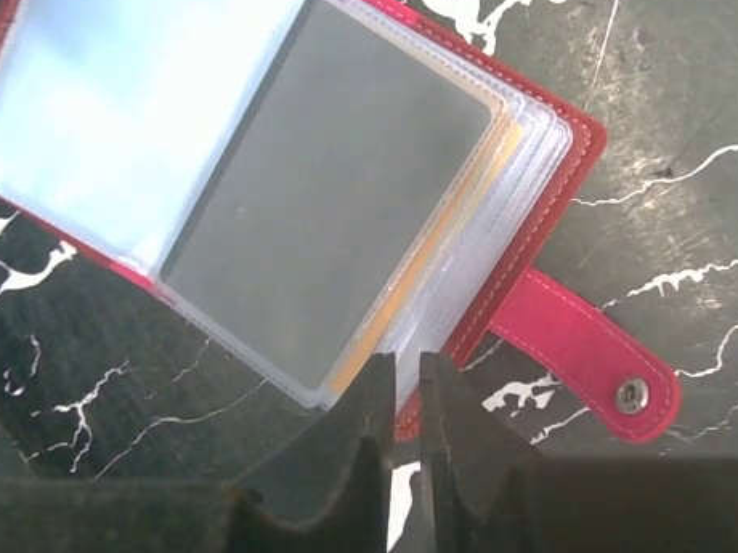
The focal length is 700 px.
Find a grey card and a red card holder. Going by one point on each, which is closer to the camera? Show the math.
Grey card: pixel (360, 133), depth: about 16.8 cm
Red card holder: pixel (525, 310), depth: about 19.1 cm
Comparison: 16.8 < 19.1
Closer: grey card
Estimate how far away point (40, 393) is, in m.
0.22
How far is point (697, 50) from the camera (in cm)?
17.4
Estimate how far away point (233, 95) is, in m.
0.18
